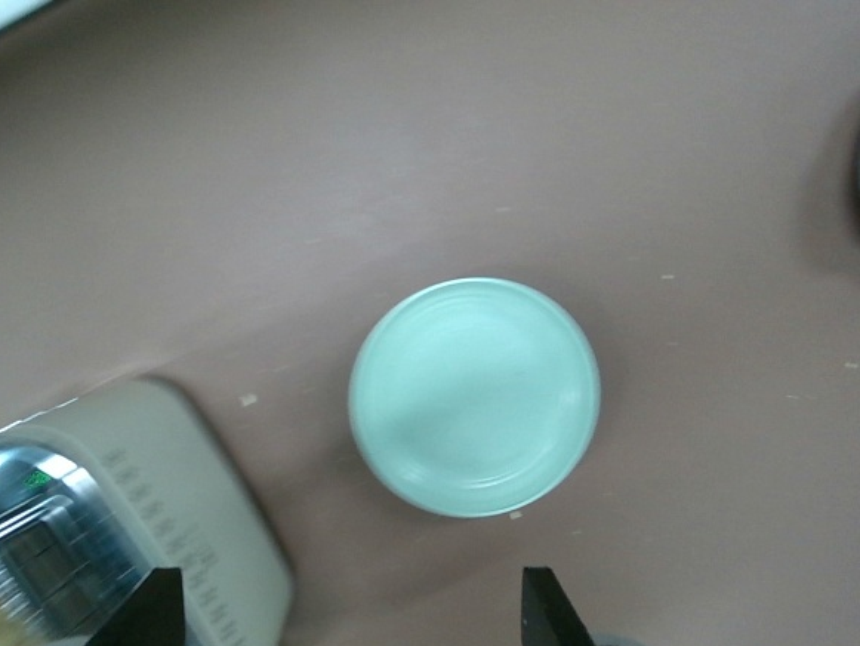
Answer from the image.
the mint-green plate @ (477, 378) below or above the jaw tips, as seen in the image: above
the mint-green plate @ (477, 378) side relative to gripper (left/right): right
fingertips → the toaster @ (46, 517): 23.6 cm
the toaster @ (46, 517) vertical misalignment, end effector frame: 3.7 cm down
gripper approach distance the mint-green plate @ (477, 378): 32.0 cm
